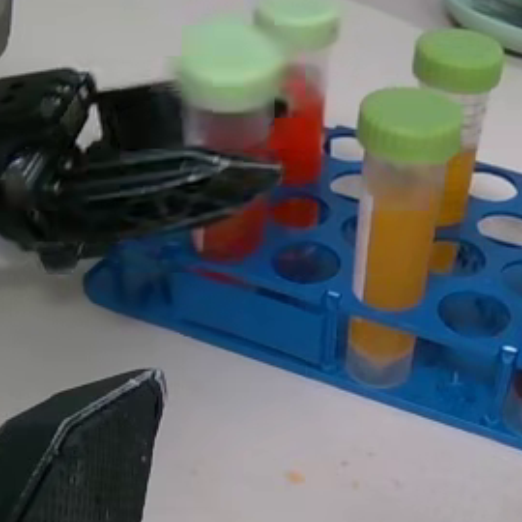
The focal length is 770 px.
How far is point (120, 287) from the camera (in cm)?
34.9
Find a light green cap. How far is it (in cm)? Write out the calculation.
Position in the image: (408, 124)
Edge pixels: (358, 125), (459, 125)
Apparent span = 459 - 358 = 101 px
Real span ≈ 3.4 cm
Distance from the camera = focal length * real span / apparent span = 770 * 3.4 / 101 = 25.9 cm
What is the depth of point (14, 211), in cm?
26.2
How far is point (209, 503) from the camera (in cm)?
27.6
